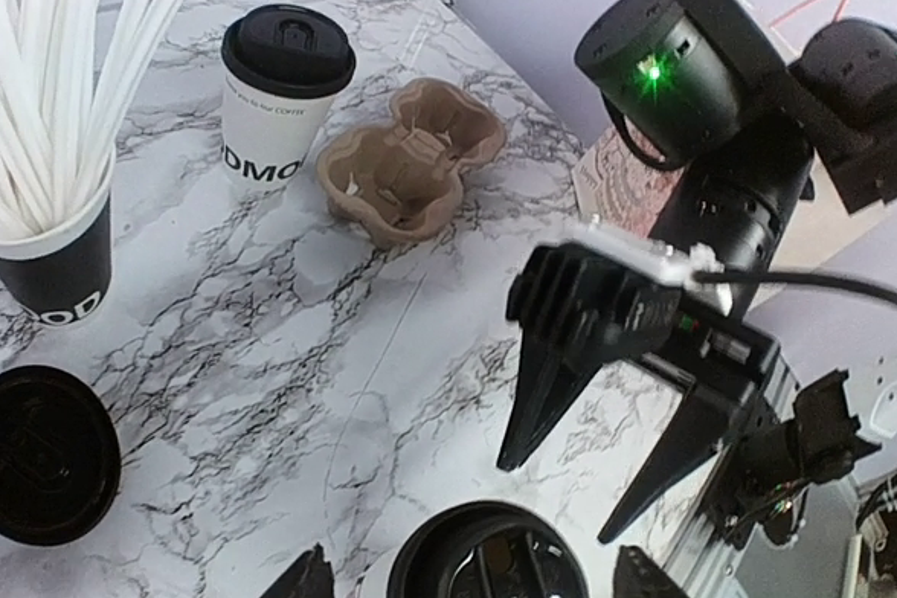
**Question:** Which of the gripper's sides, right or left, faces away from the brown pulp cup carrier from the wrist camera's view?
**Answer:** Right

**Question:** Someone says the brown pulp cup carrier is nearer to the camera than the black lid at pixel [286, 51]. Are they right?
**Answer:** No

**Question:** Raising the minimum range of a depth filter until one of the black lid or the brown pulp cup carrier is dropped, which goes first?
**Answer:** The black lid

